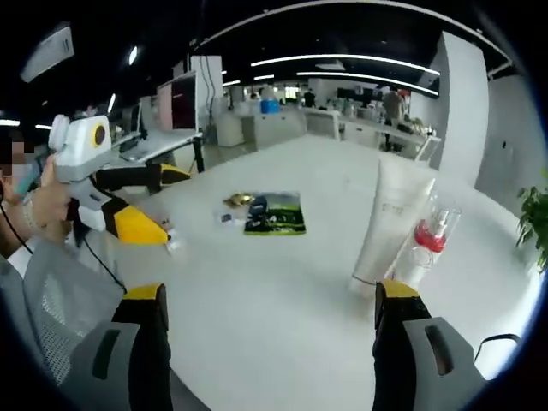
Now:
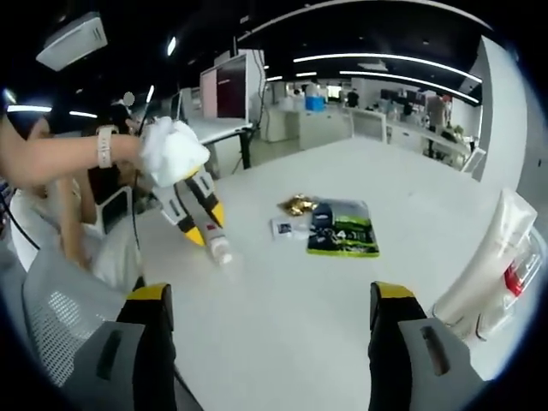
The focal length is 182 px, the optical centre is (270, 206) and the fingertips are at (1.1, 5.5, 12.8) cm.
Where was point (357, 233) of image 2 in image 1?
[287, 217]
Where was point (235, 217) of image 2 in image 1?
[185, 212]
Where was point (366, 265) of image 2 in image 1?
[295, 241]
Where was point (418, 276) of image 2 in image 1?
[340, 246]
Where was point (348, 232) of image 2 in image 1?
[279, 216]
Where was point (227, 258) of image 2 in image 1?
[175, 245]
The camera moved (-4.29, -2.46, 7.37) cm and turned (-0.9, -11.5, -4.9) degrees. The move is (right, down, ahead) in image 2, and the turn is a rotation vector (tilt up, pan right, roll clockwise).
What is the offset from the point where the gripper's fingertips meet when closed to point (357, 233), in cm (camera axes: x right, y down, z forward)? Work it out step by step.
Same point in image 1: (287, 217)
Lens distortion: too large to triangulate
Depth ≈ 28.5 cm
Right of the camera ≈ 14.9 cm
Down from the camera ≈ 4.7 cm
From the fingertips = (right, down, depth) - fingertips = (14.9, 4.7, 28.5) - (1.1, 5.5, 12.8) = (13.8, -0.8, 15.7) cm
Would the fingertips close on that exact spot? no
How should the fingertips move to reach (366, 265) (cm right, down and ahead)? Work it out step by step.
Same point in image 1: (295, 241)
Lens distortion: too large to triangulate
Depth ≈ 23.1 cm
Right of the camera ≈ 14.2 cm
Down from the camera ≈ 8.8 cm
From the fingertips = (right, down, depth) - fingertips = (14.2, 8.8, 23.1) - (1.1, 5.5, 12.8) = (13.1, 3.3, 10.3) cm
Would the fingertips close on that exact spot? no
